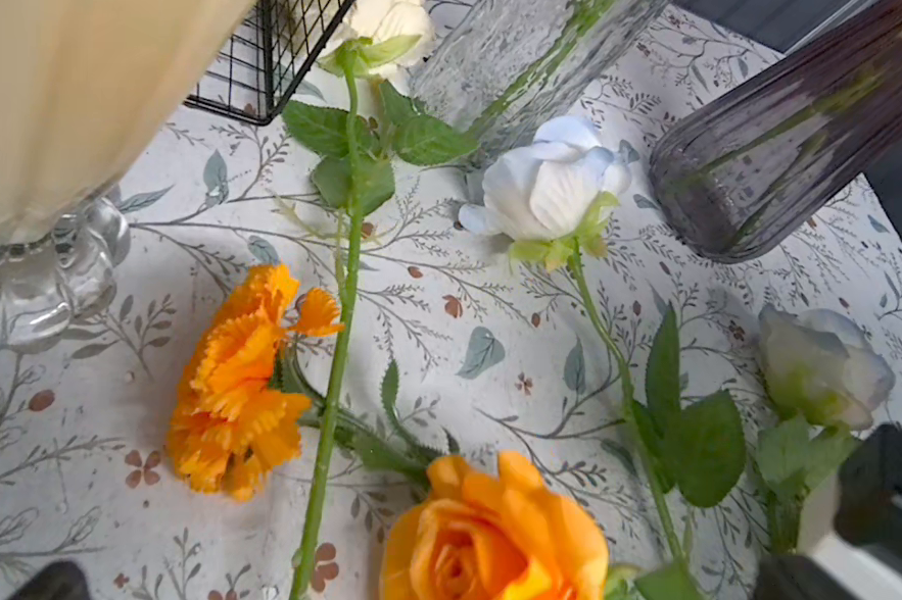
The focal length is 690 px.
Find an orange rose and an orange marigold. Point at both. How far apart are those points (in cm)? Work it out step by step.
Orange rose: at (497, 558), depth ≈ 19.7 cm
Orange marigold: at (232, 431), depth ≈ 22.2 cm
Difference across the image ≈ 8.7 cm
Depth difference = 22.2 − 19.7 = 2.5 cm
Distance = √(difference across the image² + depth difference²) = √(8.7² + 2.5²) = 9.1 cm
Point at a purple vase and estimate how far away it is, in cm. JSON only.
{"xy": [757, 159], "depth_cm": 43.8}
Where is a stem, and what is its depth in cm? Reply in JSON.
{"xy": [354, 232], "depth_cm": 29.7}
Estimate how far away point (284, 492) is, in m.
0.248
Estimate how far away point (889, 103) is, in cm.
38.7
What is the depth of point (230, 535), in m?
0.231
